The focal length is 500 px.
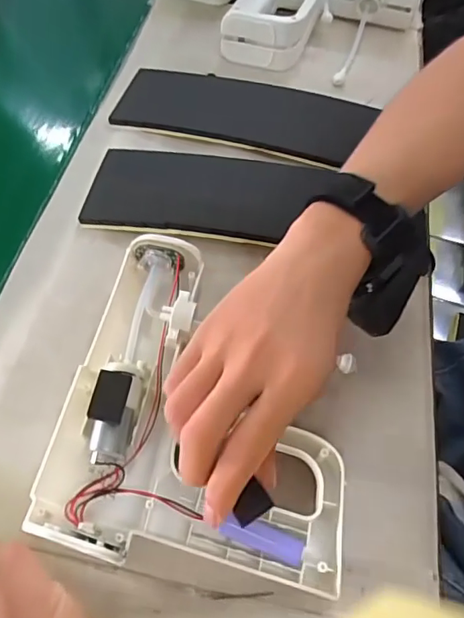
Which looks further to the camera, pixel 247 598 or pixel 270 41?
pixel 270 41

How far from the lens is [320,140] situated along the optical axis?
51.9 centimetres

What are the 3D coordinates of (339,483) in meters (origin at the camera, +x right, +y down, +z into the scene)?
(0.067, 0.108, 0.322)

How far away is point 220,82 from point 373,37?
0.729ft

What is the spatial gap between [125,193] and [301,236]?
8.14 inches

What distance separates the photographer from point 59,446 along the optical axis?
1.068ft

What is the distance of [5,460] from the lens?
0.335 m

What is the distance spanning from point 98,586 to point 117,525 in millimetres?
33

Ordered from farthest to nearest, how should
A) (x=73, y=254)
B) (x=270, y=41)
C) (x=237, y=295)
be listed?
(x=270, y=41)
(x=73, y=254)
(x=237, y=295)

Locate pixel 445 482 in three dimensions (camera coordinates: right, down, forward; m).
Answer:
(0.177, 0.142, 0.432)

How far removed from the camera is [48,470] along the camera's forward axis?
0.319m

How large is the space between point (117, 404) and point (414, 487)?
0.201 meters

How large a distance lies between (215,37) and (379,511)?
1.730 feet

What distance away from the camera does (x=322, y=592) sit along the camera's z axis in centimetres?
28.7

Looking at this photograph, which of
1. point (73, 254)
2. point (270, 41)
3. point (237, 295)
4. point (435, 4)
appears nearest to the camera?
point (237, 295)

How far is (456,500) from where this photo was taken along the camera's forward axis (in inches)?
16.85

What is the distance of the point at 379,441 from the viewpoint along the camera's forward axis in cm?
35.5

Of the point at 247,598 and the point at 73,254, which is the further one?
the point at 73,254

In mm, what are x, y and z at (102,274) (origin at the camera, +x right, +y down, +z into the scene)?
(-108, -29, 407)

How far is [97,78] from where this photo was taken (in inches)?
59.66

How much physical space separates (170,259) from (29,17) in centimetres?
125.0

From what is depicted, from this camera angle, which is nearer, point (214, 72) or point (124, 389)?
point (124, 389)

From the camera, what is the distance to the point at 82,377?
337 millimetres
